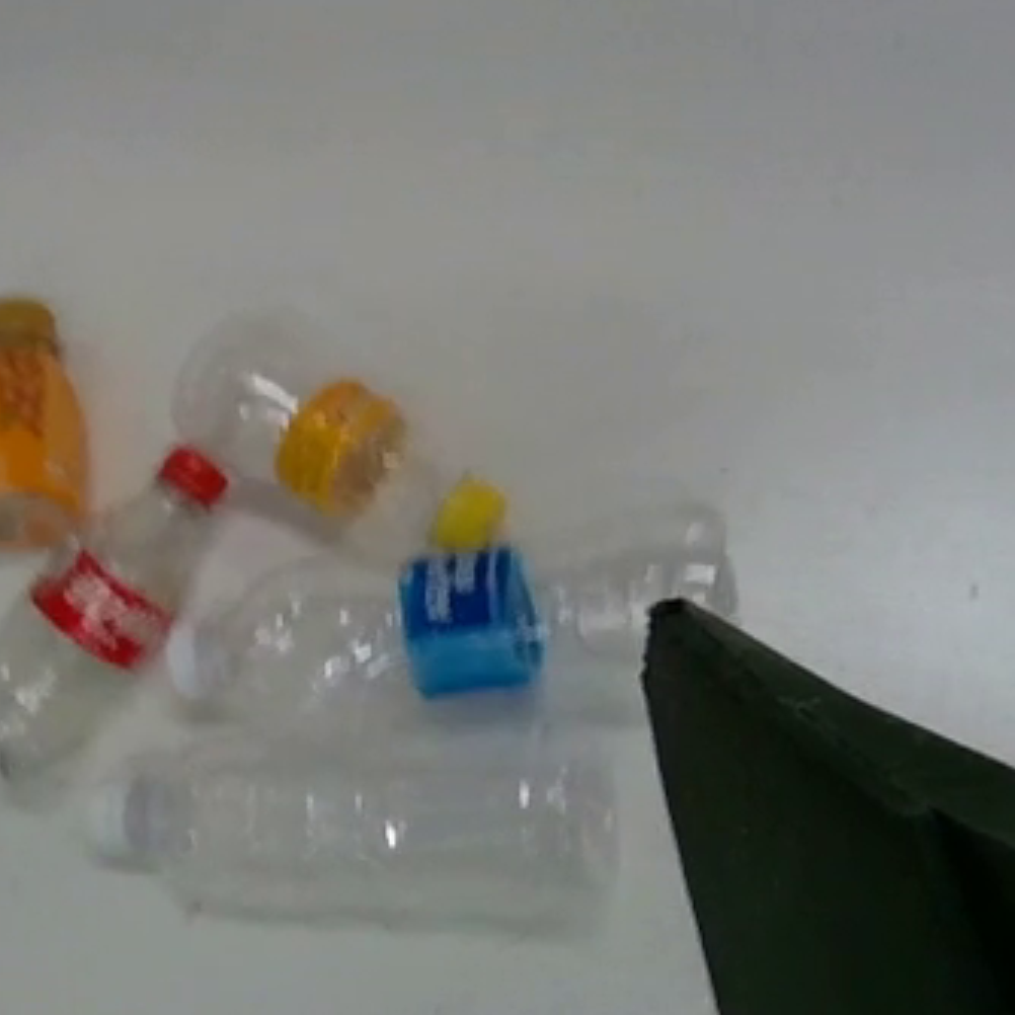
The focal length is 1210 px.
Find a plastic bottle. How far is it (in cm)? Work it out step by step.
Location: (268, 399)
Edges: (303, 503), (378, 392)
Apparent span = √((378 - 303)² + (503 - 392)²) = 134 px
True span ≈ 5.5 cm
Distance from the camera = focal length · true span / apparent span = 1210 · 5.5 / 134 = 49.7 cm
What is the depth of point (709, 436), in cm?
49.0
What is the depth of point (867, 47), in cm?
52.7
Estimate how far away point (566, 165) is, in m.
0.56
